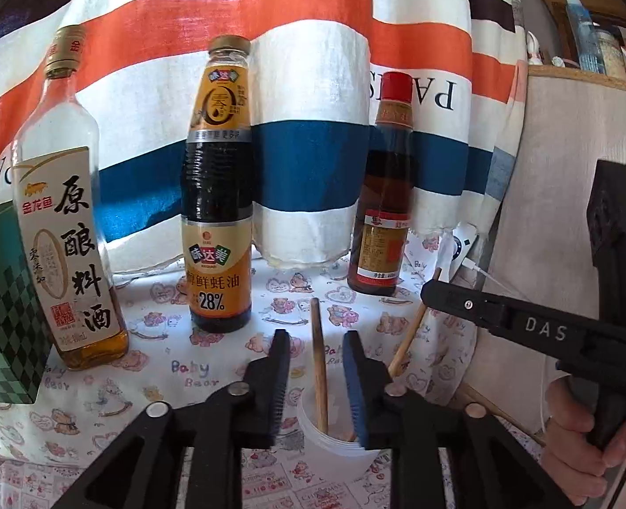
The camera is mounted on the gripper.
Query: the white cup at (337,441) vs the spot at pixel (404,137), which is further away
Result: It would be the spot at pixel (404,137).
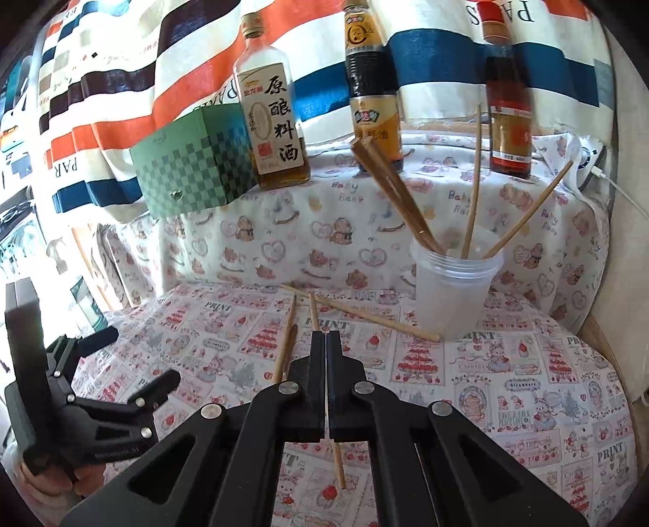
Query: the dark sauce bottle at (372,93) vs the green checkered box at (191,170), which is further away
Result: It would be the green checkered box.
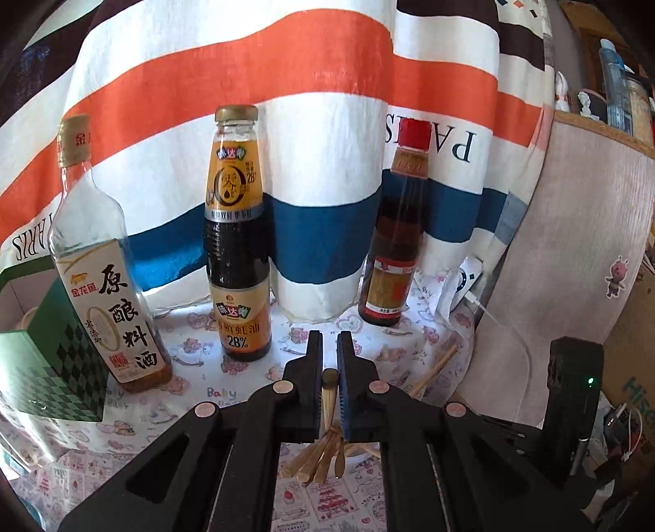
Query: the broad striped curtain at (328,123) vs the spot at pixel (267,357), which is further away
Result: It would be the spot at pixel (267,357).
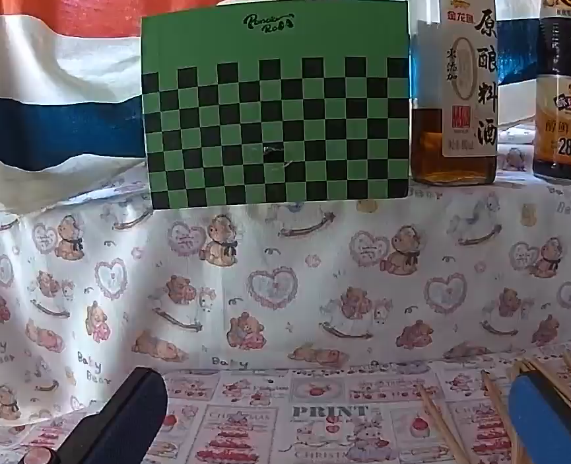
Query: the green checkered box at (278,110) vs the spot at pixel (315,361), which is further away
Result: It would be the spot at pixel (315,361).
